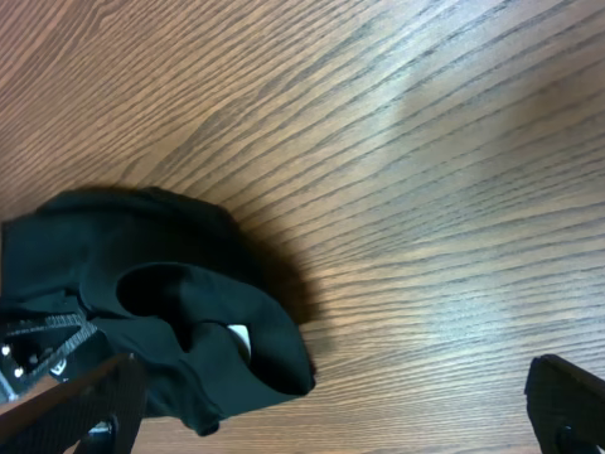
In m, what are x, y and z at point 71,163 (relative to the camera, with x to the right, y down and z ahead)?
(-0.181, -0.050, 0.335)

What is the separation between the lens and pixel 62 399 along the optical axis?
0.072 meters

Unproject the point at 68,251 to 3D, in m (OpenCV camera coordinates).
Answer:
(-0.178, 0.019, 0.328)

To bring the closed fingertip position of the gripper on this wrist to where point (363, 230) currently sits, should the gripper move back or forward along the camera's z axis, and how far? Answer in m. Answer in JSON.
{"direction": "forward", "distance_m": 0.156}

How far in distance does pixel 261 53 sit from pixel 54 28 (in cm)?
15.8

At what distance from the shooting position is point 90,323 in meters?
0.331

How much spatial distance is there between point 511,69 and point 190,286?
0.807 ft

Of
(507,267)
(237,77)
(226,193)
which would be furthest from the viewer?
(226,193)

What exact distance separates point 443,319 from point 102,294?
22.7 centimetres

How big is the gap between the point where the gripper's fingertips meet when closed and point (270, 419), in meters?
0.304

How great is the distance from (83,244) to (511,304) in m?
0.303

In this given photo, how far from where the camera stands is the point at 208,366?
0.314 m

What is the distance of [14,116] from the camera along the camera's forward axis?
34.0 centimetres

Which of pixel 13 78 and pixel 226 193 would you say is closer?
pixel 226 193

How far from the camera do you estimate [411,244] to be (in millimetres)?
241

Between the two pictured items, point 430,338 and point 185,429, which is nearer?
point 430,338

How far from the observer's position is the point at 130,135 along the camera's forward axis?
298 millimetres

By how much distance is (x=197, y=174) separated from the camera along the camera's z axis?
28.7cm

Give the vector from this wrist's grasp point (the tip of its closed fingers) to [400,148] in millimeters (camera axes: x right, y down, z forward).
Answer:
(46, -78, 126)

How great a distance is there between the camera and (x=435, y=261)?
239mm

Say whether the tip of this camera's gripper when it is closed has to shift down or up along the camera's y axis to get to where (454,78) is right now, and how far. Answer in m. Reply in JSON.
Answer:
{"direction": "up", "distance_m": 0.108}

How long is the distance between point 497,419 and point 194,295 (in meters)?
0.228

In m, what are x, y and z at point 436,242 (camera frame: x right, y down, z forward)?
(0.079, 0.009, 0.234)

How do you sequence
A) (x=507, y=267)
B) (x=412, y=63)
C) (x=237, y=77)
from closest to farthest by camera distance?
(x=412, y=63), (x=507, y=267), (x=237, y=77)

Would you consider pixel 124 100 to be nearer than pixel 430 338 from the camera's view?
No

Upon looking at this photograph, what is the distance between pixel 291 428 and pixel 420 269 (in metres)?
0.204

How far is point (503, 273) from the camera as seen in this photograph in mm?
224
